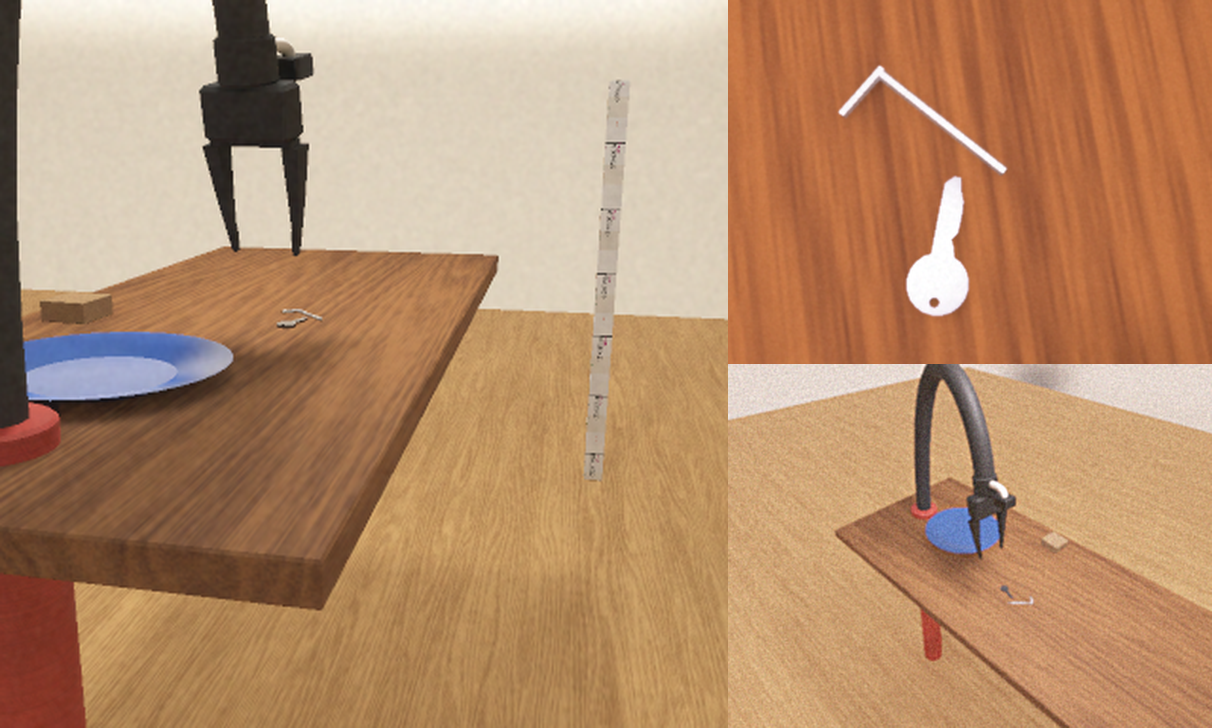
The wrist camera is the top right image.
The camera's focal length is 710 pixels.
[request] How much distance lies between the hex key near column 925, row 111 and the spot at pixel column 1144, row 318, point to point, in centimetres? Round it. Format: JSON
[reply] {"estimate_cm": 11}
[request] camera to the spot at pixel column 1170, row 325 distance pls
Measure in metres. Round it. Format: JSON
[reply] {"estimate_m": 0.26}
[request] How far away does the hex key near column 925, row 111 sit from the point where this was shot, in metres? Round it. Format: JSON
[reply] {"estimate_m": 0.27}
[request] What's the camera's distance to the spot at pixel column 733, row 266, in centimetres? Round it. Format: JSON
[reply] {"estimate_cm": 27}
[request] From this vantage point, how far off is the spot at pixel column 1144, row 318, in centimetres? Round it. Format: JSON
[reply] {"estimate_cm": 26}
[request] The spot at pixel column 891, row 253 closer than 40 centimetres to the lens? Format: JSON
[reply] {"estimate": true}
